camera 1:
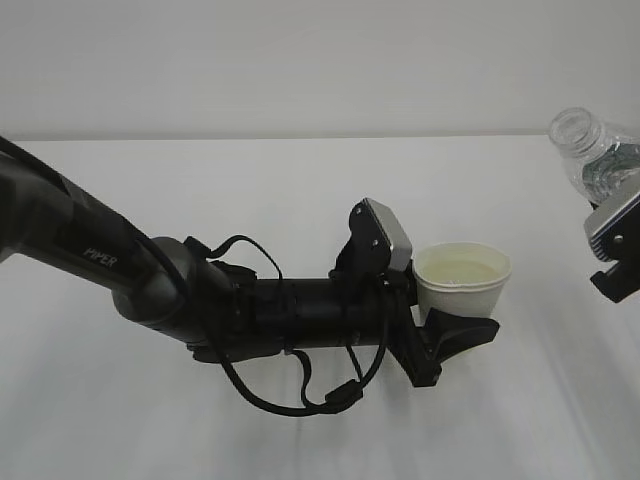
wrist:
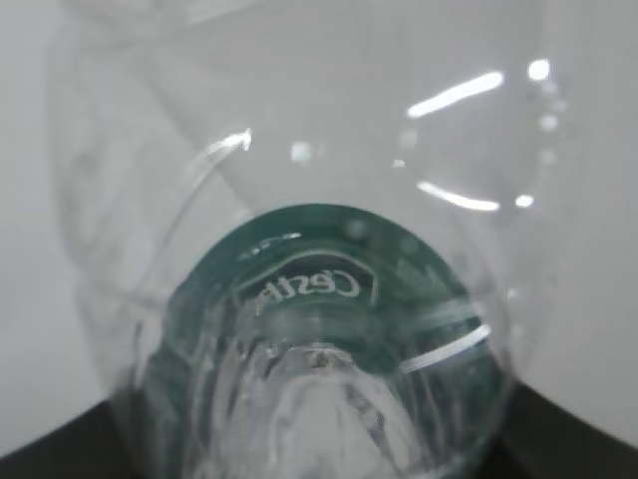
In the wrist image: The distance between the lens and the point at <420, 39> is 0.357m.
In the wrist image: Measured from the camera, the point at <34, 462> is 0.061m away.
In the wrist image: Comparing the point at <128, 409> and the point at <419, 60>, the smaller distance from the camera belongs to the point at <128, 409>.
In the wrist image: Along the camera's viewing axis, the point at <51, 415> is 0.238m out.
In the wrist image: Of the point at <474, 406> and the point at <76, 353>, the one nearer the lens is the point at <474, 406>.
